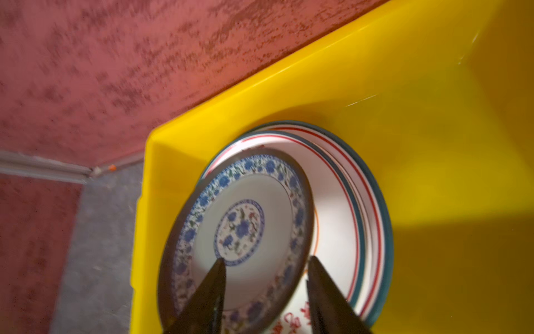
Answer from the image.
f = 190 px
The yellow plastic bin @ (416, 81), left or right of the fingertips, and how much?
From here, 15.9 centimetres to the right.
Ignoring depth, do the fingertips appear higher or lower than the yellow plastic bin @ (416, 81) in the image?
In the image, the fingertips appear lower than the yellow plastic bin @ (416, 81).
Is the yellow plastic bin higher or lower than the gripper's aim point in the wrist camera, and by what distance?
Roughly 7.2 centimetres up.
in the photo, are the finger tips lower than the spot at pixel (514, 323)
No.
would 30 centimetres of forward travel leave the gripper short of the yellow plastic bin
no
